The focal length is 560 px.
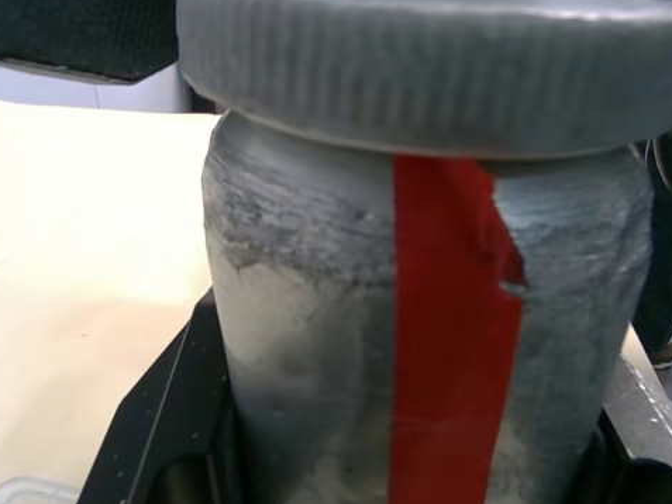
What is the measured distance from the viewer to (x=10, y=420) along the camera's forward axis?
22.8 centimetres

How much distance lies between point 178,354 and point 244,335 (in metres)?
0.01

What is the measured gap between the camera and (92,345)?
274mm

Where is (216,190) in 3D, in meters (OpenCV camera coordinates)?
(-0.013, -0.006, 0.059)

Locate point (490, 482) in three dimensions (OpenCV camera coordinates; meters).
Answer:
(0.016, 0.024, 0.058)

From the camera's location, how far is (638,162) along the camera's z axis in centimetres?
6.1

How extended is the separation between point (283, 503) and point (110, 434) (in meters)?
0.02

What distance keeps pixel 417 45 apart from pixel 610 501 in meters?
0.05

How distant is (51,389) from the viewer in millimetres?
246

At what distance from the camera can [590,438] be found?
0.06m

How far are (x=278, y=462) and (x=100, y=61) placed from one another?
0.05 m

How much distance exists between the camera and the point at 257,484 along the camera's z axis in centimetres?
6.5

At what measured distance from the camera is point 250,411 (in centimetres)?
6.1

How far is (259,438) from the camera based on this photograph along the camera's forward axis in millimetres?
61

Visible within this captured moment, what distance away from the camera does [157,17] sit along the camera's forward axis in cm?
6.8

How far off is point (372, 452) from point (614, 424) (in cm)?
2.7

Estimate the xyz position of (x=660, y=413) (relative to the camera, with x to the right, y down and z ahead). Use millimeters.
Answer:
(36, 18, 62)
